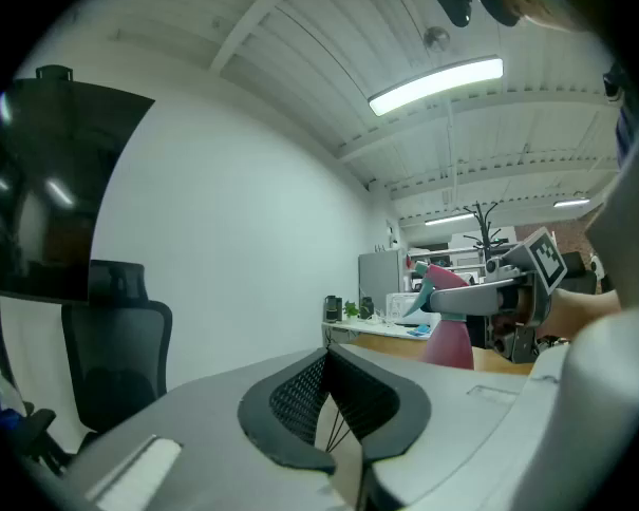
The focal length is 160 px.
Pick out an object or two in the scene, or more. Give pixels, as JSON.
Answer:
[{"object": "bottle", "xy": [446, 335]}]

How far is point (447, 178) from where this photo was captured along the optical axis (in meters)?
2.166

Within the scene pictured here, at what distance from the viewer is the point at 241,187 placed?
3.053ft

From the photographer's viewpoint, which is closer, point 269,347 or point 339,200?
point 269,347

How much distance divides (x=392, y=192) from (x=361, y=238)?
1484mm

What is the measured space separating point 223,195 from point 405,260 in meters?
1.762

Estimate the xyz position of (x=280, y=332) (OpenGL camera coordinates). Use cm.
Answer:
(-27.5, -53.7, -103.0)

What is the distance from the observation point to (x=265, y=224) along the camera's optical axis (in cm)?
105.3

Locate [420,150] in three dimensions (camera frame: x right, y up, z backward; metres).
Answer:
(1.369, 1.444, -1.742)

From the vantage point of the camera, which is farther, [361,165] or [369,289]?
[361,165]

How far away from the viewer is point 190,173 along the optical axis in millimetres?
683

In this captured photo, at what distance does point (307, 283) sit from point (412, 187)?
2673 mm

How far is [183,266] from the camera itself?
25.27 inches

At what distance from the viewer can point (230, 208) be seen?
0.870 meters

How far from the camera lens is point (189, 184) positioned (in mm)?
681

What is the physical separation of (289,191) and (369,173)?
1.752m

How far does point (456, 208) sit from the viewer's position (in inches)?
121.06

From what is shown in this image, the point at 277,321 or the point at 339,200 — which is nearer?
the point at 277,321
